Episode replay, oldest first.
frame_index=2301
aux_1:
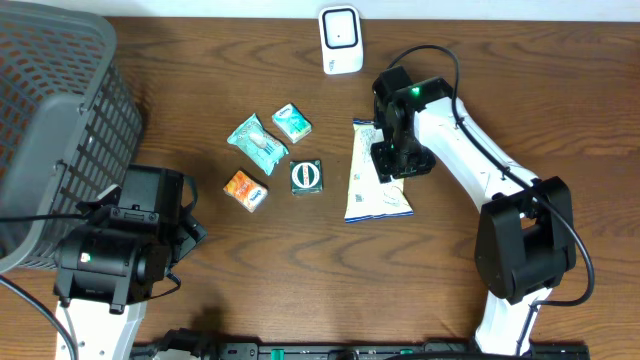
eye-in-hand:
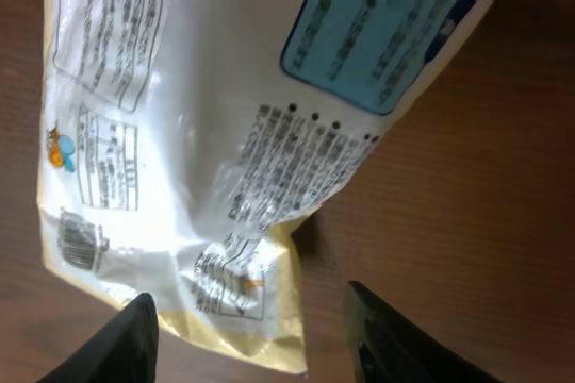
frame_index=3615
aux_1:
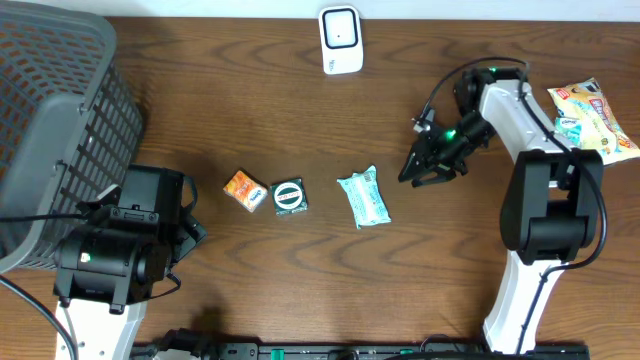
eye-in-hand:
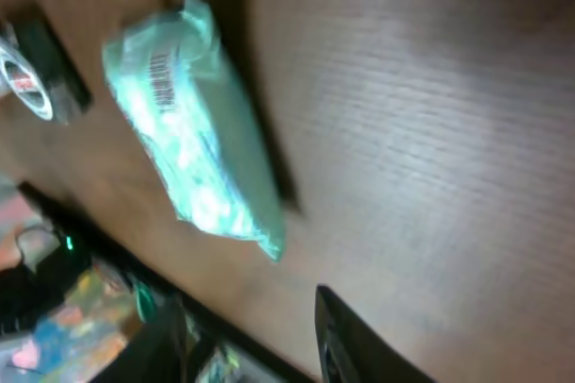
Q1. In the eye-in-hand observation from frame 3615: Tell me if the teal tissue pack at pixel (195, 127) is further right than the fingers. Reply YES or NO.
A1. NO

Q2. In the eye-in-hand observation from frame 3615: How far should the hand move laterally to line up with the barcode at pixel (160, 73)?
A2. 3.1 cm to the left

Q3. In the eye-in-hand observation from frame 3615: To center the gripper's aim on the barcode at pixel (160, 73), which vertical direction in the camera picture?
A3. Up

